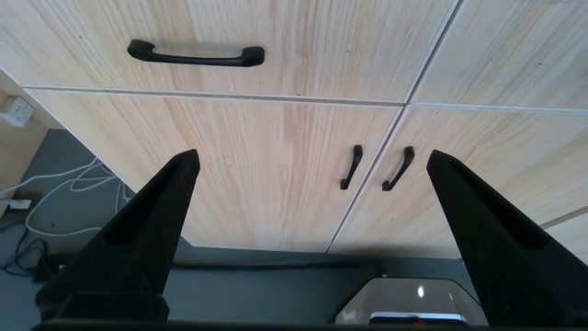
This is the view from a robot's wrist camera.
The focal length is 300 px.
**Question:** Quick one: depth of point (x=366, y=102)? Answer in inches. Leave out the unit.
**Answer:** 13.7

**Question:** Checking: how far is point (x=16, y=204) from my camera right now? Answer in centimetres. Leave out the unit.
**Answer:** 100.1

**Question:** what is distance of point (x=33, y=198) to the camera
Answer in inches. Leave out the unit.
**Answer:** 40.2

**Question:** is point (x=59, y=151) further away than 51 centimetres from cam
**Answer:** yes

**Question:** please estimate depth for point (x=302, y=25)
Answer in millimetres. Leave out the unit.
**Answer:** 264

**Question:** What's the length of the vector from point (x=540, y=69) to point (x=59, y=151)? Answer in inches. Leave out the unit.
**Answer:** 54.0

